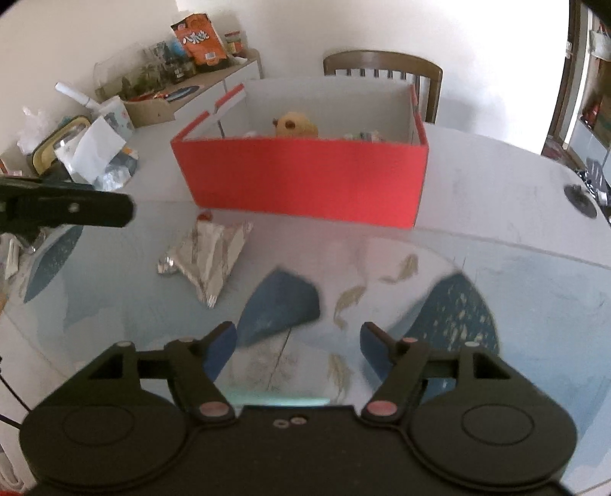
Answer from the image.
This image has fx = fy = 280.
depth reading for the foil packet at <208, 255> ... 28 centimeters
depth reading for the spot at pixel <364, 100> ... 38 centimeters
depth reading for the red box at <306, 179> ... 28 centimeters
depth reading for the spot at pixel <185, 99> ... 66 centimeters
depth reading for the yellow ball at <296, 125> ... 34 centimeters
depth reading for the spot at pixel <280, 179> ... 29 centimeters
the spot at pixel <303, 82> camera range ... 38 centimeters
